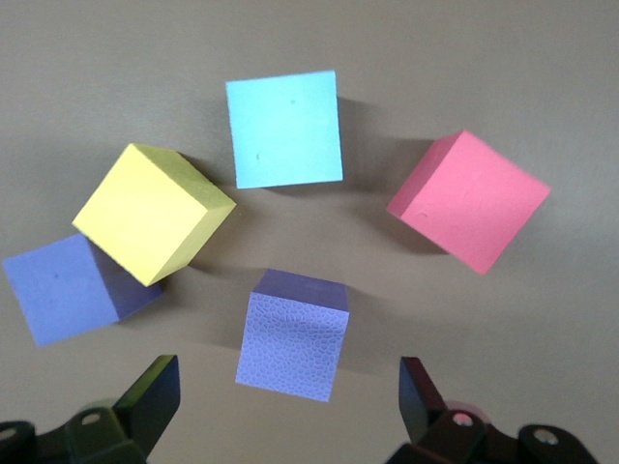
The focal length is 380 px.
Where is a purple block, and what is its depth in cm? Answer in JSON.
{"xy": [72, 290], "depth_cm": 23.2}
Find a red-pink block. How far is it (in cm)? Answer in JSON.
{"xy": [465, 197], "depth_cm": 20.9}
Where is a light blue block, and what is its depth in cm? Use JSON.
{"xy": [284, 123], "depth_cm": 20.9}
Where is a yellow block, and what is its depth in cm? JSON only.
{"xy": [153, 212], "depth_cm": 21.9}
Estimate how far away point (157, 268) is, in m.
0.22
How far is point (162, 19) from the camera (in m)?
0.26
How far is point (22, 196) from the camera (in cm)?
28.6
